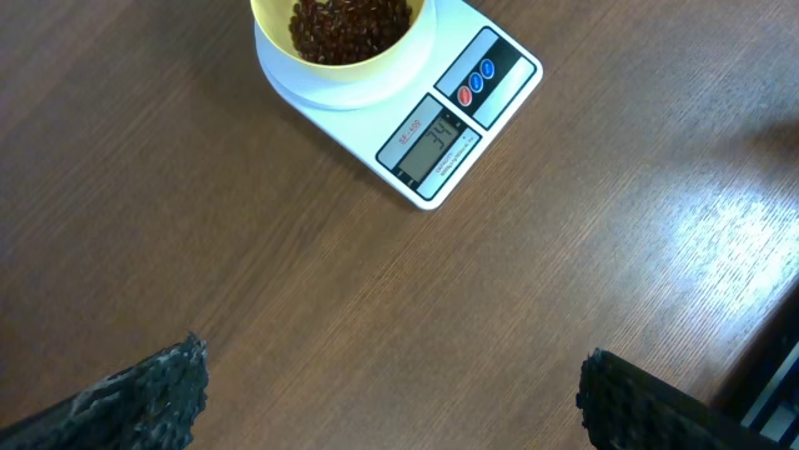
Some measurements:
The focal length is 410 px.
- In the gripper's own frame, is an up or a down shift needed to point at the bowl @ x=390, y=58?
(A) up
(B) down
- A
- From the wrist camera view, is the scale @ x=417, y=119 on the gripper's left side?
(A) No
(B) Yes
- A
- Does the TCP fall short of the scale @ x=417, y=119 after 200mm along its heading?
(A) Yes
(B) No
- A
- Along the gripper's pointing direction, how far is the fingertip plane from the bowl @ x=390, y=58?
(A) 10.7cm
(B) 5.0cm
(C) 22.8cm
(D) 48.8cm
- C
